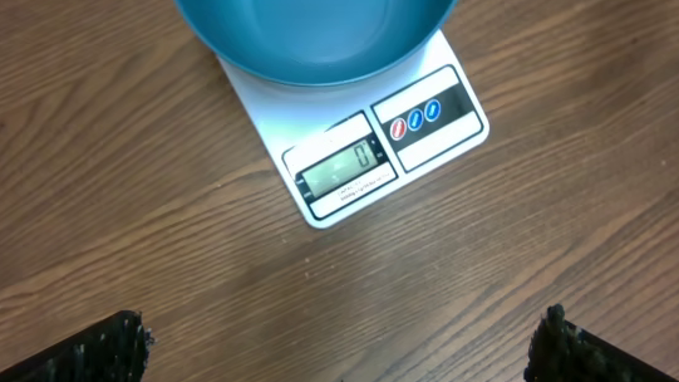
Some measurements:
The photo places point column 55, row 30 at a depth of 319 millimetres.
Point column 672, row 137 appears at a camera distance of 314 millimetres.
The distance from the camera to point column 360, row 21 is 282 millimetres.
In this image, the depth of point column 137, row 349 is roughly 94 millimetres.
